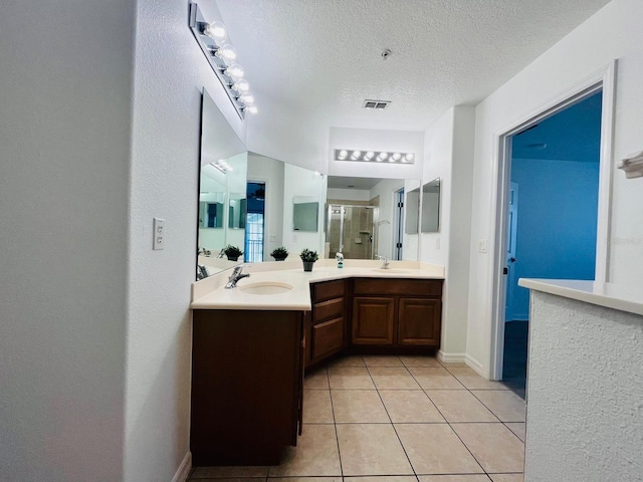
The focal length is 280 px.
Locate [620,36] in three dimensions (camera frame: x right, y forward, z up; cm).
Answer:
(145, 135, 99)

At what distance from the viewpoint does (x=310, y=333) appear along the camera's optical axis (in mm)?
2180

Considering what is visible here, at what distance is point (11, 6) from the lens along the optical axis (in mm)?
757

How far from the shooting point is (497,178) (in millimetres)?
2252

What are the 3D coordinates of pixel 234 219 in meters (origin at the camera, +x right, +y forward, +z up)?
(-0.63, 2.04, 0.16)

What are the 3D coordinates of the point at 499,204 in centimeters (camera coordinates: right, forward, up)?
(144, 225, 30)

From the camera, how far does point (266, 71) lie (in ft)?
6.94

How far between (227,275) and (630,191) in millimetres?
2188

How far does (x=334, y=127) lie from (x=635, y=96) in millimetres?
2309

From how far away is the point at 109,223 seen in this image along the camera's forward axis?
0.83m

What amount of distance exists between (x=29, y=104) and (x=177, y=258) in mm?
645

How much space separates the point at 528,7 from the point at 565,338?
1.73 m

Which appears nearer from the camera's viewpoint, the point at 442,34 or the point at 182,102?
the point at 182,102

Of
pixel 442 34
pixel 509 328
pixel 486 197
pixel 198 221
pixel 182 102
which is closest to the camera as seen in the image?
pixel 182 102

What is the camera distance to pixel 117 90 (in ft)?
2.70

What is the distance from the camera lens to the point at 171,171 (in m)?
1.10

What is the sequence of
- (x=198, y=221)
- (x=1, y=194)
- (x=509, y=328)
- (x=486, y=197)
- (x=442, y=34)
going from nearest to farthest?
(x=1, y=194)
(x=198, y=221)
(x=442, y=34)
(x=486, y=197)
(x=509, y=328)

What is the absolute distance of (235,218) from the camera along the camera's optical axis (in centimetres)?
206

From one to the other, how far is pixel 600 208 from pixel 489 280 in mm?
988

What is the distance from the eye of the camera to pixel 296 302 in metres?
1.39

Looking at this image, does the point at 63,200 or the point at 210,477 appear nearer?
the point at 63,200

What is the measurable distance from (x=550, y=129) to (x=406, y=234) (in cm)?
172

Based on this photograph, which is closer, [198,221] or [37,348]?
[37,348]
